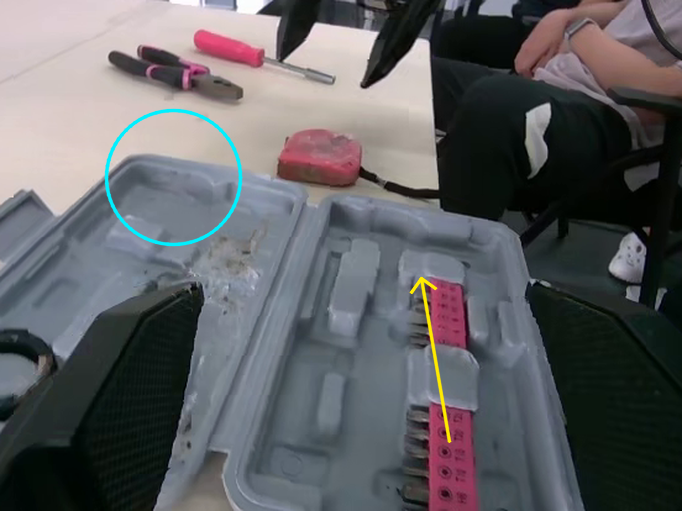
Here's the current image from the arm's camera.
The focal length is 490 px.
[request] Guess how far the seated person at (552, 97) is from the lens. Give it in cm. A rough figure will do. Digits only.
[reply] 83
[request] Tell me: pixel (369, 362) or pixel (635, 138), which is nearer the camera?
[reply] pixel (369, 362)
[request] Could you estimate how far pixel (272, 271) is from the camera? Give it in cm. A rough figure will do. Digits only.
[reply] 25
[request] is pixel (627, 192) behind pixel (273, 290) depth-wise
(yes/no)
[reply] yes
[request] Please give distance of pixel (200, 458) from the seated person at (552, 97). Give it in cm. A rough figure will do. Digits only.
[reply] 84
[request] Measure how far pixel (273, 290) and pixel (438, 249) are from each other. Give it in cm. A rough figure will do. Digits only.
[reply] 11
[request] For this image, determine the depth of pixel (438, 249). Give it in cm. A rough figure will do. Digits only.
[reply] 29
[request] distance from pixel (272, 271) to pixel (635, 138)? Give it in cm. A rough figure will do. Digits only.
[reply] 86
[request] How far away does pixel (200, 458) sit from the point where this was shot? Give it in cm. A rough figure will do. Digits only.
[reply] 17
